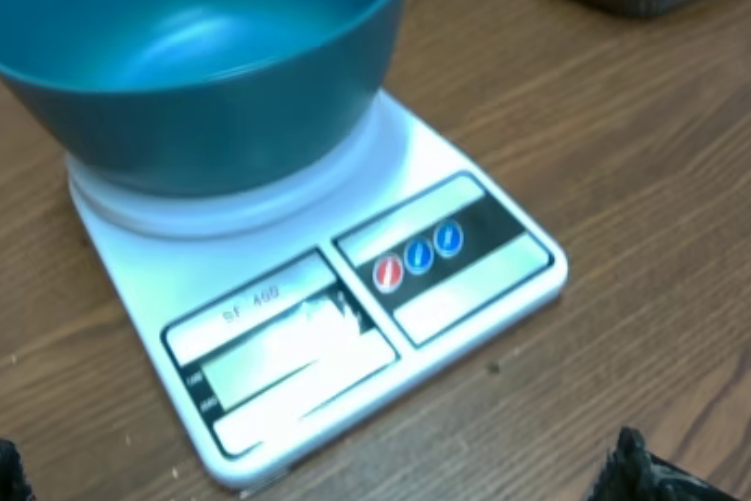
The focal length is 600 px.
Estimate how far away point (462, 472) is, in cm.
19.7
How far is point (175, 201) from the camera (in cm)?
22.9
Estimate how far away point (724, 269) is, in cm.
23.8
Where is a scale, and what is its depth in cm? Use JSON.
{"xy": [314, 286], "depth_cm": 22.6}
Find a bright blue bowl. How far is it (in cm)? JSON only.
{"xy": [186, 41], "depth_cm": 29.9}
